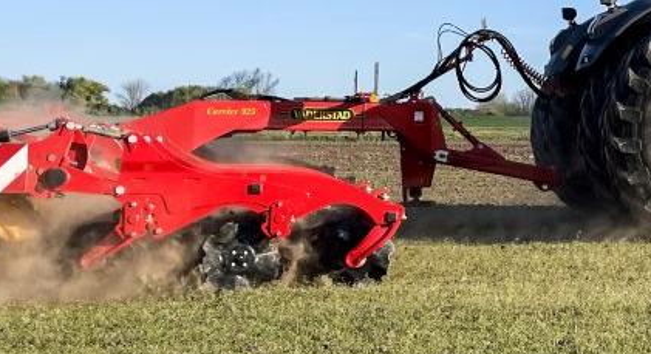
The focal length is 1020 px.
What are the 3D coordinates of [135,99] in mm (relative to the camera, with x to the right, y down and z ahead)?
(-5669, -2302, 30119)

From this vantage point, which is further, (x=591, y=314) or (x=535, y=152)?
(x=535, y=152)

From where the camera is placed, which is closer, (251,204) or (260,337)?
(260,337)

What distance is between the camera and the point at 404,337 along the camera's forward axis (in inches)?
175

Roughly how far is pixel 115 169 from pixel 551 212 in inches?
194

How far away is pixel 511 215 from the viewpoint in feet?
30.3

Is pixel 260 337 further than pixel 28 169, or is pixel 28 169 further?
pixel 28 169

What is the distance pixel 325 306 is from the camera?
5.12 m

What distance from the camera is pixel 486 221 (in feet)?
29.2

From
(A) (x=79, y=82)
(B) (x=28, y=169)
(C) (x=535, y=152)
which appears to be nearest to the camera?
(B) (x=28, y=169)

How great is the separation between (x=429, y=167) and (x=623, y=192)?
1.43m

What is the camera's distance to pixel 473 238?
8.05 metres

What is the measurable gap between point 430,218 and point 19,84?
155 inches

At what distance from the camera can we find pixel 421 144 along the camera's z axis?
773cm

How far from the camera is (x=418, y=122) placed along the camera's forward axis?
304 inches

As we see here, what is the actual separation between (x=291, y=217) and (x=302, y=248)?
0.24 metres

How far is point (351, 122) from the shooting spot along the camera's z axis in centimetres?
762

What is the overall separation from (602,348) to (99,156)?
2951 mm

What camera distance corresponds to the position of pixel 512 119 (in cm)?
4845

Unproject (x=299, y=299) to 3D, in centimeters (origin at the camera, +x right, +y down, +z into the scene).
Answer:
(-14, 64, 538)

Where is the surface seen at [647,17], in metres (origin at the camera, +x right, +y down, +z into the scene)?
(2.44, -1.21, 7.88)

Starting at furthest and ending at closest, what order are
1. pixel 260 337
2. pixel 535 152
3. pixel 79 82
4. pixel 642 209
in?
pixel 79 82, pixel 535 152, pixel 642 209, pixel 260 337

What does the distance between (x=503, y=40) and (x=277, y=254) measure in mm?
3397
